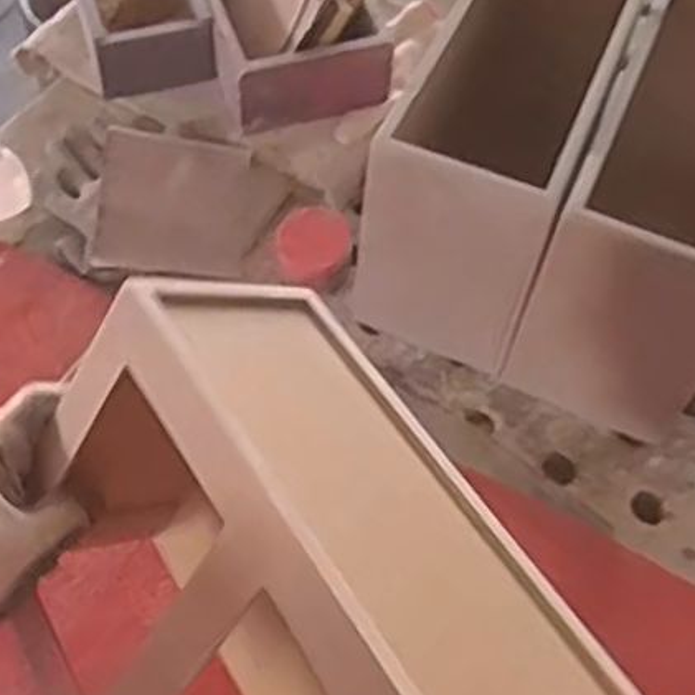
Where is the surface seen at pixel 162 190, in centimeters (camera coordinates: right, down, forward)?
(-15.0, -12.7, 80.0)

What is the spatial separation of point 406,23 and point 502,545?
23.72 inches

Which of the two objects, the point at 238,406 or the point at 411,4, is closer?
the point at 238,406

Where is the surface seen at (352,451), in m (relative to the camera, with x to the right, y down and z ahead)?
(0.002, 0.048, 0.469)

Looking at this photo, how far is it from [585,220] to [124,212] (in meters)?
0.374

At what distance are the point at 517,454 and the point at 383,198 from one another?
218mm

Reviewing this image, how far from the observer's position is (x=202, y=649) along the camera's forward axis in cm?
41.7

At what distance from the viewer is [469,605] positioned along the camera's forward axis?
1.426 feet

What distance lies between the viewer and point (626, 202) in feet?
2.771

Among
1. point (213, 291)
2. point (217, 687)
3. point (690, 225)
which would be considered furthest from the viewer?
point (690, 225)

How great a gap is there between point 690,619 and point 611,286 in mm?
229

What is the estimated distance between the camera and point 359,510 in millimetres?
444

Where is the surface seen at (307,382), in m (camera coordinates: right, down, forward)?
(-0.019, 0.016, 0.483)

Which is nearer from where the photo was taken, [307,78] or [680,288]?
[680,288]

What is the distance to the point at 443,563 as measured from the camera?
17.54 inches

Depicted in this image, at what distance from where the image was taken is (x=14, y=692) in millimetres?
630

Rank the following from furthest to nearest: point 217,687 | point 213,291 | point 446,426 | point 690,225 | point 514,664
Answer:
point 690,225 > point 446,426 > point 217,687 > point 213,291 > point 514,664

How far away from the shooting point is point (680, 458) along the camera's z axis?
2.500 feet

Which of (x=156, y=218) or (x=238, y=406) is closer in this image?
(x=238, y=406)

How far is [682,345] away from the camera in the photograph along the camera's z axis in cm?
65.3

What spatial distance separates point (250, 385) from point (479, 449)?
1.075 ft

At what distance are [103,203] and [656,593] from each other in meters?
0.501

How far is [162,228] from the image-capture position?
2.646 feet
